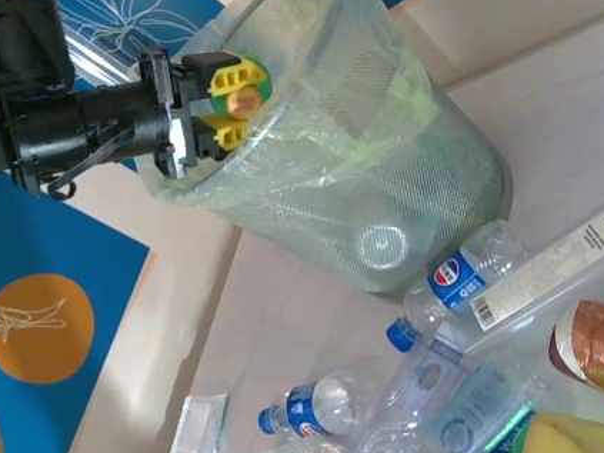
Which way, right or left, must a person slide the blue label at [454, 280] in this image to put it in line with the gripper?
left
Assess: does a 10in forward motion of the gripper take the fingertips past the blue label? (Y/N)
N
